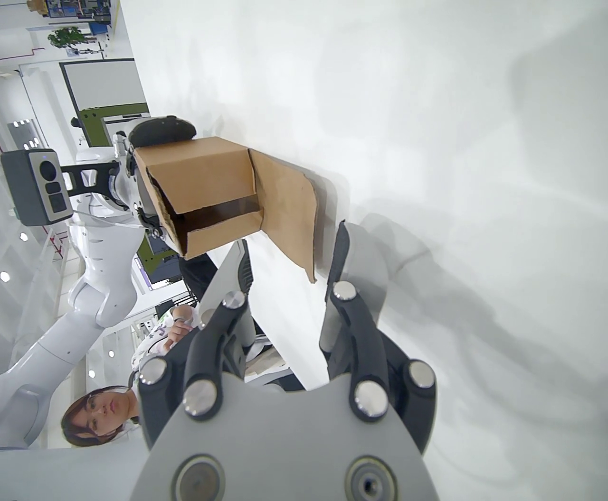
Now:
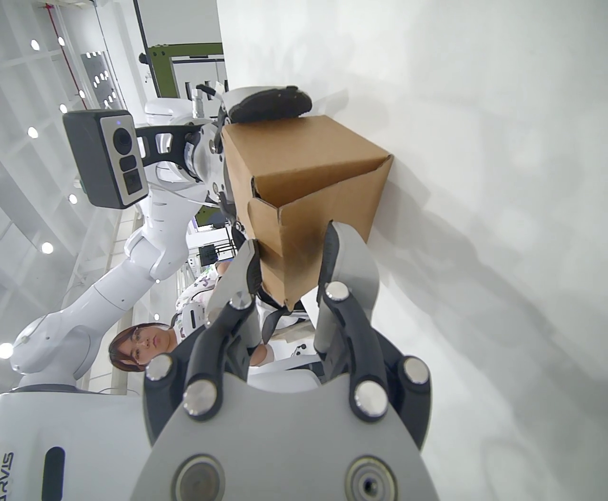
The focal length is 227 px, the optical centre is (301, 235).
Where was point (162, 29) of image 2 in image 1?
[91, 93]
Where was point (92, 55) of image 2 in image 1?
[20, 123]
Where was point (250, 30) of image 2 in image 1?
[165, 90]
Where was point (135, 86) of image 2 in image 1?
[67, 147]
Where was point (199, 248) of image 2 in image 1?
[156, 307]
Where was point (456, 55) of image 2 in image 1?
[258, 91]
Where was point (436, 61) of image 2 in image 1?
[253, 96]
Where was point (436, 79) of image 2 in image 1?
[256, 106]
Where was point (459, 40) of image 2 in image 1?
[257, 83]
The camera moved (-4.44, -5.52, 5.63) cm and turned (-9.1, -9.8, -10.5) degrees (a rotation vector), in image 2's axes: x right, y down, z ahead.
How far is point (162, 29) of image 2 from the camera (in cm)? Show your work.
Same point in image 1: (91, 93)
Lens distortion: too large to triangulate
Depth ≈ 102.1 cm
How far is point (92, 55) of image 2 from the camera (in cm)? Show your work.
Same point in image 1: (20, 123)
Lens distortion: too large to triangulate
Depth ≈ 401.9 cm
